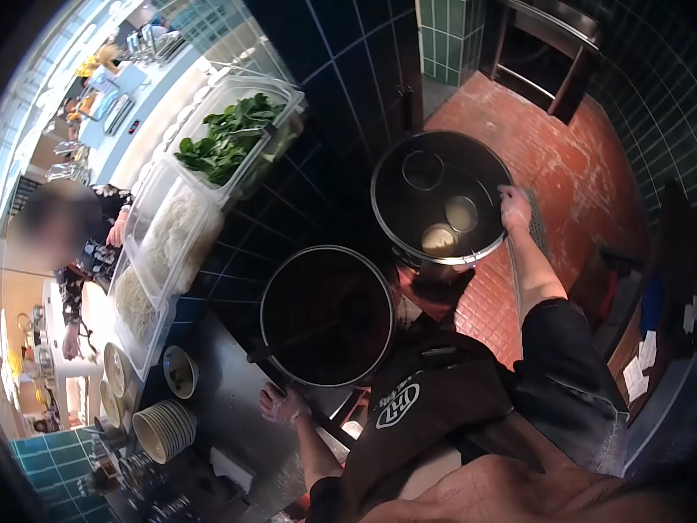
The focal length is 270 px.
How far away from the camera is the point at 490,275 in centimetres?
127.4

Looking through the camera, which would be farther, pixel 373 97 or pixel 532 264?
pixel 373 97

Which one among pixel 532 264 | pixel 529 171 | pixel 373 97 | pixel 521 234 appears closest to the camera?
pixel 532 264

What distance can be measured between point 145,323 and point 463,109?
1.98 meters

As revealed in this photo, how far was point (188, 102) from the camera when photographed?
5.745ft

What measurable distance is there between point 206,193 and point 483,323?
131.6 centimetres

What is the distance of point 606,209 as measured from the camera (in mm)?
1117

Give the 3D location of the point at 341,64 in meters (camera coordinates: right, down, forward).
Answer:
(-0.026, -0.434, 0.468)

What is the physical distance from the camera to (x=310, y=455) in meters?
0.43

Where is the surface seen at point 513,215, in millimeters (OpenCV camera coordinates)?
(366, -111, 512)

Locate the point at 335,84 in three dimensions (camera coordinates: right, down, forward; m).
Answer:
(-0.039, -0.412, 0.522)

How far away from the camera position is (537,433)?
14.8 cm

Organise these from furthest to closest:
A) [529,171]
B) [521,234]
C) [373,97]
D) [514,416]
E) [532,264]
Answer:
1. [529,171]
2. [373,97]
3. [521,234]
4. [532,264]
5. [514,416]

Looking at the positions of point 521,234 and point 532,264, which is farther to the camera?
point 521,234

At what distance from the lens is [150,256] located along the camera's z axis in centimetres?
53.2

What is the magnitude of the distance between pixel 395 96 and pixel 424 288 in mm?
762

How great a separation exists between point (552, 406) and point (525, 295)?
0.26 meters

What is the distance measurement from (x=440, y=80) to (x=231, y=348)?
1.94m

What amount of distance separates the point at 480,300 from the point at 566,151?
1229 mm

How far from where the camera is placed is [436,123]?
1408 mm

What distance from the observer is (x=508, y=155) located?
4.416 ft

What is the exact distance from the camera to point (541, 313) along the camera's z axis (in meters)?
0.29

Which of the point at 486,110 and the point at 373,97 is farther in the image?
the point at 486,110
